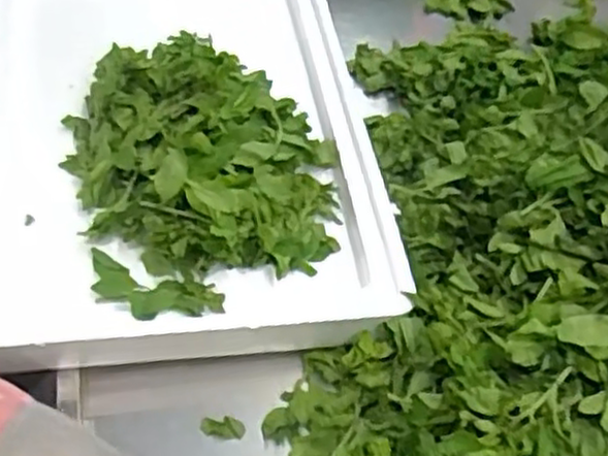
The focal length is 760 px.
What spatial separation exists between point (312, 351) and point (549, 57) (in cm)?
41.5

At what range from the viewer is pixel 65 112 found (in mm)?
723

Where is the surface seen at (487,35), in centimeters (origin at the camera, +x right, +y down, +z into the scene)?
(20.2, -21.6, 88.2)

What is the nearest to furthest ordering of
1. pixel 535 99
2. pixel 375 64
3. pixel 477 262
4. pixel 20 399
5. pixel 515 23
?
pixel 20 399, pixel 477 262, pixel 535 99, pixel 375 64, pixel 515 23

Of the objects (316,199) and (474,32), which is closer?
(316,199)

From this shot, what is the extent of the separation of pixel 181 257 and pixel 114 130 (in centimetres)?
14.4

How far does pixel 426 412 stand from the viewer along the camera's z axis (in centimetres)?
54.6

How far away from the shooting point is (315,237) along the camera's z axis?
0.65m

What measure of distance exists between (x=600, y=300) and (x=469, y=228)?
17.2 centimetres

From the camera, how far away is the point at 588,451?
0.51 meters

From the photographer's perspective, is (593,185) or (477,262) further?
(477,262)

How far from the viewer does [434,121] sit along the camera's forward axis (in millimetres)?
777

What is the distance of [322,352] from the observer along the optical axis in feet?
2.06

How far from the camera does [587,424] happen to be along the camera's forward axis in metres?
0.52

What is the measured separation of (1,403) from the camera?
37.7cm

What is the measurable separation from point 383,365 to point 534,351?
12.1 cm

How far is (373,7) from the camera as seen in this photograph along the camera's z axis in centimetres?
97.2

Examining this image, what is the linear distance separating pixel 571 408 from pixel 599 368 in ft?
0.10

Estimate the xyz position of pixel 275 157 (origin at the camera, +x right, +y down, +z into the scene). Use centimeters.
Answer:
(-2.5, -5.9, 63.8)

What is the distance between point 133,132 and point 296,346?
235 mm

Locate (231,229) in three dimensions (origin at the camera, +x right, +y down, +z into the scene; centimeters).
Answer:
(-5.9, 0.1, 61.0)

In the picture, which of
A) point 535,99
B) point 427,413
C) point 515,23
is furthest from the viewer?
point 515,23

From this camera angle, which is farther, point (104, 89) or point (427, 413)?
point (104, 89)
